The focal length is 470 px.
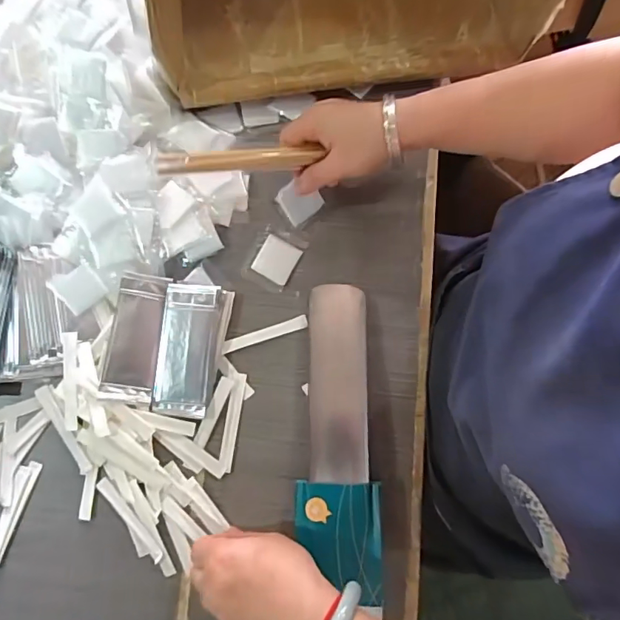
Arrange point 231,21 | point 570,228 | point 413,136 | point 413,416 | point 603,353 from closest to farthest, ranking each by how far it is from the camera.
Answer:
point 603,353 < point 570,228 < point 413,136 < point 413,416 < point 231,21

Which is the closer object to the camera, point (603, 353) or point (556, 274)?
point (603, 353)

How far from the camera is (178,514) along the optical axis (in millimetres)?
432

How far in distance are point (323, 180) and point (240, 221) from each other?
10.4cm

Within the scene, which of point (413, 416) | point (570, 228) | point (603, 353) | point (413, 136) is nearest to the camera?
point (603, 353)

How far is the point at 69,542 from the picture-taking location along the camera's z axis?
429 millimetres

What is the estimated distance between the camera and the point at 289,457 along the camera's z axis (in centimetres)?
44.7

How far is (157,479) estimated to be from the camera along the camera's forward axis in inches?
17.14

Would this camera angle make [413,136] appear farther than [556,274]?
Yes

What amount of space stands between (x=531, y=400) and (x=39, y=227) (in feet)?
1.47

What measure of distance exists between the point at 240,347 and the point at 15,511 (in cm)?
25.1

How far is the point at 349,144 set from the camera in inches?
16.21

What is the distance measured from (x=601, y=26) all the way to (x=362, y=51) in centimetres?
34.9

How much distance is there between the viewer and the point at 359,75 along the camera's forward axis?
48.6cm

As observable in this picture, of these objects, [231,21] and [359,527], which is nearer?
[359,527]

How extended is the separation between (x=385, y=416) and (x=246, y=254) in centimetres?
21.1

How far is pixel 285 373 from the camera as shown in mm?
460

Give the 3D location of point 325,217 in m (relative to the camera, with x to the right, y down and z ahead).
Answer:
(0.015, -0.094, 0.482)

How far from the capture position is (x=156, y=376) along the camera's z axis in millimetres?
445

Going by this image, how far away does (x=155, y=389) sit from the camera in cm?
44.3

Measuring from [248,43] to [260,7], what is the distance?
0.05 metres

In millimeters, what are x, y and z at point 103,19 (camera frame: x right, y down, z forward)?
(-202, -284, 461)

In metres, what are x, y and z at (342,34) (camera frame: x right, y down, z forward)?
(0.034, -0.295, 0.506)
